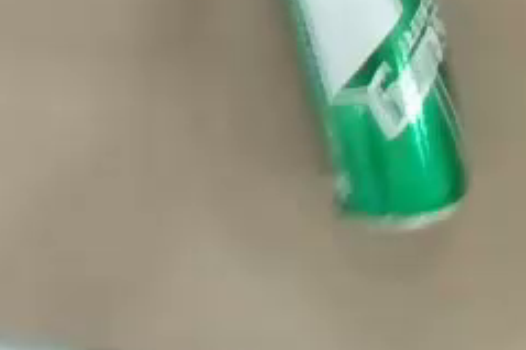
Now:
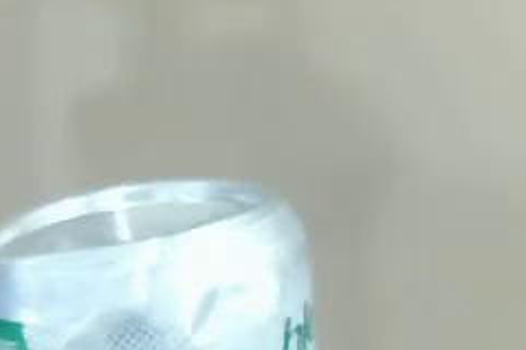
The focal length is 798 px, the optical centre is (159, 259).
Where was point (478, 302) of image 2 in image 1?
out of view
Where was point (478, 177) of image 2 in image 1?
out of view
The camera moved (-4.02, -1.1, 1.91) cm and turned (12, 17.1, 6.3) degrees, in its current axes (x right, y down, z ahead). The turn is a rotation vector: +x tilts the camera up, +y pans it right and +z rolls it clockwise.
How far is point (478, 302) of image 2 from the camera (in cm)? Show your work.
Match in image 1: out of view, so can't triangulate
Depth by eye: about 31.5 cm
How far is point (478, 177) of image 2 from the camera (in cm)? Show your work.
Match in image 1: out of view, so can't triangulate
Depth by eye: about 29.9 cm
